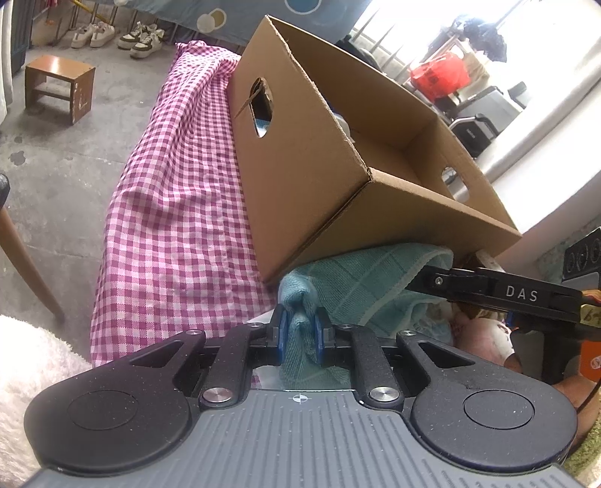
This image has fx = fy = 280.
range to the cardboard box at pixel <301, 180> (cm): 15.2
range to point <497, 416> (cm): 4.3
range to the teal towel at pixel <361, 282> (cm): 16.4
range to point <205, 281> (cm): 16.8
